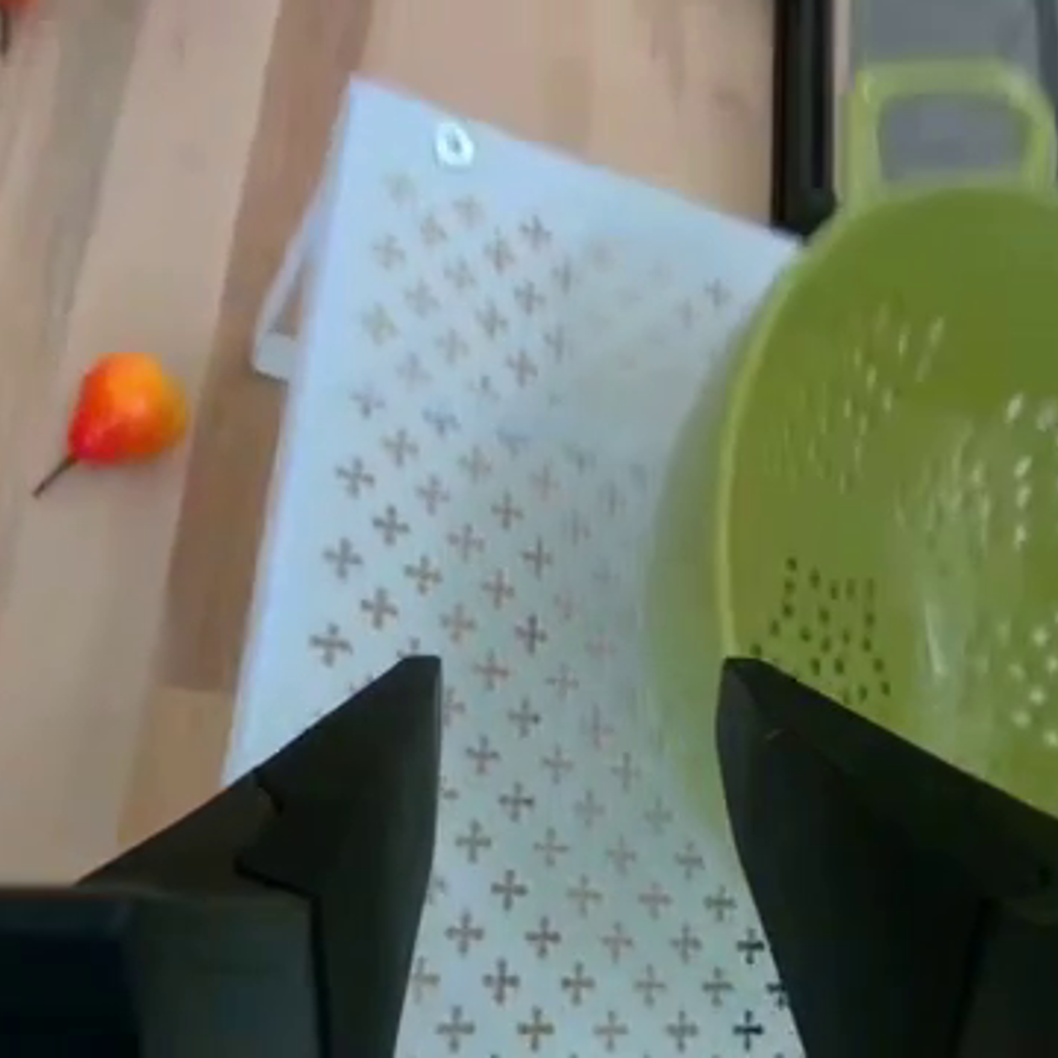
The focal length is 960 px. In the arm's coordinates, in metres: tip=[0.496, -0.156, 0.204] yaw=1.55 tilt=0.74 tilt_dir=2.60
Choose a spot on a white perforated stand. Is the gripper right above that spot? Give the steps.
White perforated stand: pixel (492, 592)
Spot straight below the gripper: (247, 758)
Offset right in the image ~ 0.020 m
Offset up in the image ~ 0.027 m
Image right, in the arm's axes = (cos(yaw), sin(yaw)) = (cos(1.55), sin(1.55)) = (0.021, 1.000)
Image up, in the arm's axes = (-sin(yaw), cos(yaw)) = (-1.000, 0.021)
Move = offset right * image right + offset up * image up = 0.020 * (0.021, 1.000) + 0.027 * (-1.000, 0.021) = (-0.027, 0.021) m
Target = tip + move = (0.496, -0.156) + (-0.027, 0.021) = (0.469, -0.135) m
Distance to move = sqrt((-0.027)**2 + 0.021**2) = 0.034 m
Lined up (within 0.02 m)? 0.034 >= 0.02, so no
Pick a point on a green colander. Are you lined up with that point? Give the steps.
Green colander: pixel (1021, 501)
Spot straight below the gripper: (247, 758)
Offset right in the image ~ 0.131 m
Offset up in the image ~ 0.050 m
Image right, in the arm's axes = (cos(yaw), sin(yaw)) = (cos(1.55), sin(1.55)) = (0.021, 1.000)
Image up, in the arm's axes = (-sin(yaw), cos(yaw)) = (-1.000, 0.021)
Move = offset right * image right + offset up * image up = 0.131 * (0.021, 1.000) + 0.050 * (-1.000, 0.021) = (-0.047, 0.132) m
Target = tip + move = (0.496, -0.156) + (-0.047, 0.132) = (0.449, -0.024) m
Distance to move = sqrt((-0.047)**2 + 0.132**2) = 0.140 m
Lined up (within 0.02 m)? 0.140 >= 0.02, so no
